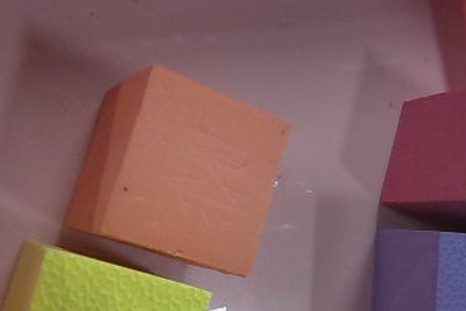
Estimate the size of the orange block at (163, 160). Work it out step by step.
True size ≈ 7.7 cm
Edges: (93, 140), (272, 193)
Size in pixels = √((272 - 93)² + (193 - 140)²) = 187 px
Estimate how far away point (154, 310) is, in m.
0.221
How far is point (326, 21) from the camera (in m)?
0.334
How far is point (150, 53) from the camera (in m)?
0.288
